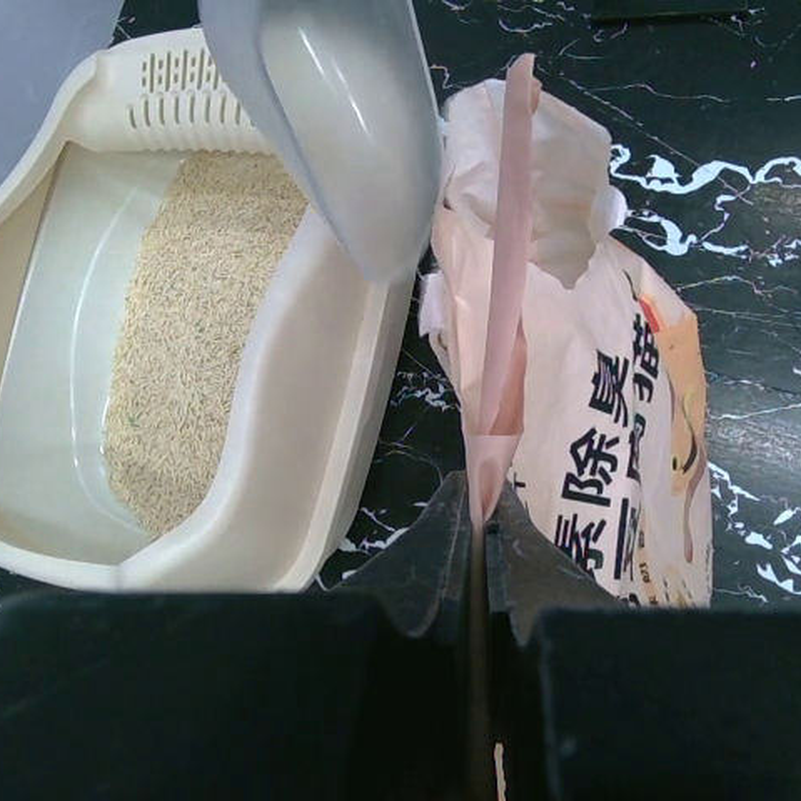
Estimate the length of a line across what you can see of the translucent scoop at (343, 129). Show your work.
Physical size ≈ 5.1 cm
Opposite edges: (274, 146), (436, 107)
Size in pixels = sqrt((436 - 274)^2 + (146 - 107)^2) = 167 px
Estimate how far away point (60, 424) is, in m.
0.482
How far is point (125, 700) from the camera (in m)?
0.031
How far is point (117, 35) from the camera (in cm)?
57.1
